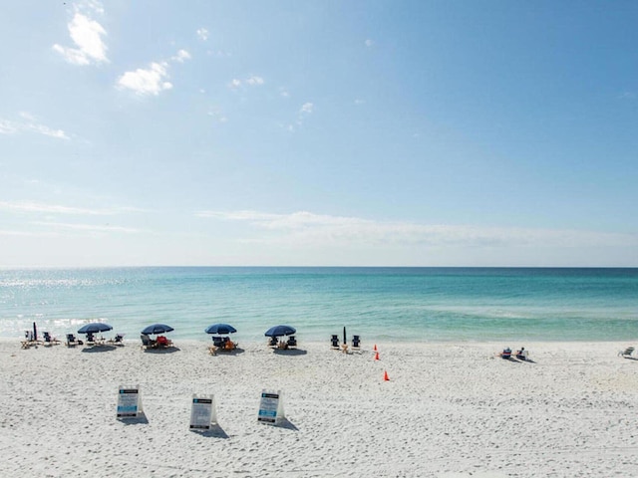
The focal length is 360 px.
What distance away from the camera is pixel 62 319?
118ft

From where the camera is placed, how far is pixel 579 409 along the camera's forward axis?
444 inches

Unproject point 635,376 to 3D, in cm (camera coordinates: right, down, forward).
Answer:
(1347, 588, 1547)

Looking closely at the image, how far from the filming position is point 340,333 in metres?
27.8

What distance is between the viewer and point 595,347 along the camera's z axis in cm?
2227

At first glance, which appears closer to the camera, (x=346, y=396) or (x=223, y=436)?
(x=223, y=436)

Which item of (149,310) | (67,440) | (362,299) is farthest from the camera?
(362,299)

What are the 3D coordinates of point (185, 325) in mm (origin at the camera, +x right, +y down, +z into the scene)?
(-11773, 7628, 32156)

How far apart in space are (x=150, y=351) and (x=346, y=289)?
5544 centimetres

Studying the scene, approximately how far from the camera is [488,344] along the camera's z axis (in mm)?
23797

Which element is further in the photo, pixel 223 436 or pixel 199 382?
pixel 199 382

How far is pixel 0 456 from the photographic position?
834 centimetres

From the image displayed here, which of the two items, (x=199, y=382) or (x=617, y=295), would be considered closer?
(x=199, y=382)

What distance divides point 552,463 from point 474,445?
163cm

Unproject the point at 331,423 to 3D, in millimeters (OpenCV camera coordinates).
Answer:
(349, 5178, 10180)

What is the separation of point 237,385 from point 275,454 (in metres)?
5.87

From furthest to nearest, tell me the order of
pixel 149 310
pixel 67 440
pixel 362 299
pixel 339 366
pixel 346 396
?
pixel 362 299 > pixel 149 310 > pixel 339 366 > pixel 346 396 > pixel 67 440

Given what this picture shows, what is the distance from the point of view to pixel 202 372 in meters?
15.8

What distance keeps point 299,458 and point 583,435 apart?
7.42 metres

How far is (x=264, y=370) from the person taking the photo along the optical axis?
16.2 metres

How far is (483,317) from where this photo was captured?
116ft

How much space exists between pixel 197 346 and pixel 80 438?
12646mm

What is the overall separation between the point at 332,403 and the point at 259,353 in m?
8.87
